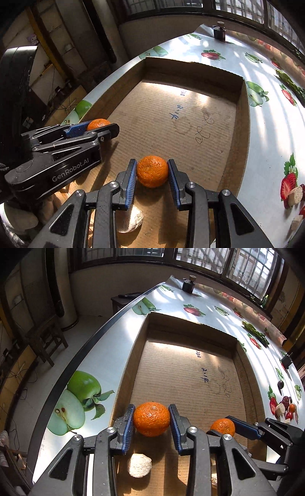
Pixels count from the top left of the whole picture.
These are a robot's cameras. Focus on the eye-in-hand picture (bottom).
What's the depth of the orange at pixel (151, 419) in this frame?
0.097 m
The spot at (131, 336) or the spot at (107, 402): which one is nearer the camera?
the spot at (107, 402)
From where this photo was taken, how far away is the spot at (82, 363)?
0.135 m
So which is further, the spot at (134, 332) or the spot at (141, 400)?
the spot at (134, 332)
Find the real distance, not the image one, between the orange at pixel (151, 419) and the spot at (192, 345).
0.167 m
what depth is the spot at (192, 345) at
0.210 m
